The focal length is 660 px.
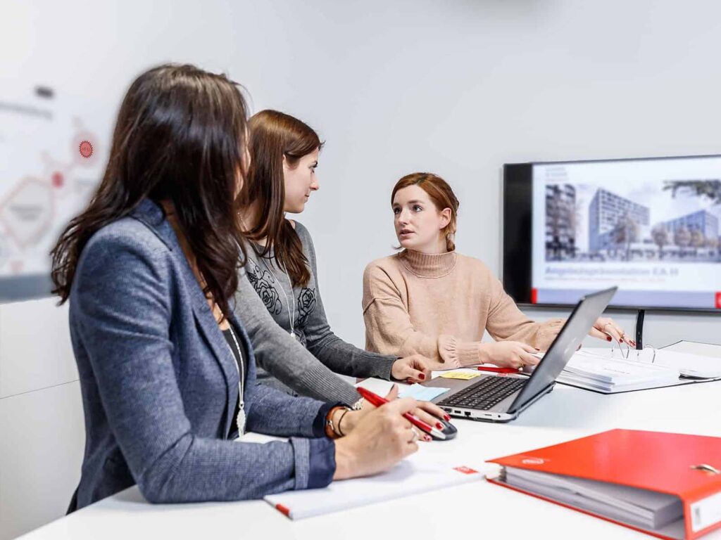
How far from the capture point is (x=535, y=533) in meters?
0.77

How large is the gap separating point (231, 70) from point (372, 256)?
125 cm

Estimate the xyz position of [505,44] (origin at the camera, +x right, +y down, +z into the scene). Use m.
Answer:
(0.74, -1.15, 3.39)

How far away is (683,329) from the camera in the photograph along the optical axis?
3164mm

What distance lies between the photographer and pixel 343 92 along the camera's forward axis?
11.7 ft

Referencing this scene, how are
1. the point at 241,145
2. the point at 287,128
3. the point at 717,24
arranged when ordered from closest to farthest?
the point at 241,145 < the point at 287,128 < the point at 717,24

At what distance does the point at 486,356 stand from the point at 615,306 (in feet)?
5.72

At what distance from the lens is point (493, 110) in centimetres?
342

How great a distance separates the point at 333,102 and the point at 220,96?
268 cm

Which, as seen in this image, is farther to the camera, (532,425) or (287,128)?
(287,128)

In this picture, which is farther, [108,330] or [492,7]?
[492,7]

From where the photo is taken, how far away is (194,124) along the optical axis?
918 mm

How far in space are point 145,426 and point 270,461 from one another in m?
0.16

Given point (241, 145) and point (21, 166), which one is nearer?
point (241, 145)

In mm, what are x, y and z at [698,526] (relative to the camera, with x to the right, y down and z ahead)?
(379, 288, 743)

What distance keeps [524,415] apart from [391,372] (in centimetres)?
45

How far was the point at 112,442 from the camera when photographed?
0.93 m

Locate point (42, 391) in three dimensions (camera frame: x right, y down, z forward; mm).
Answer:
(-967, 369, 2016)

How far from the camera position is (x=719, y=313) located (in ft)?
10.2

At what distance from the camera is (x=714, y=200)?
307 cm

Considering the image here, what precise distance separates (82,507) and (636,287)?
112 inches

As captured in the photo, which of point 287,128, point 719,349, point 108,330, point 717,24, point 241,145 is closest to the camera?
point 108,330

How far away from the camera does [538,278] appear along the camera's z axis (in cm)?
335
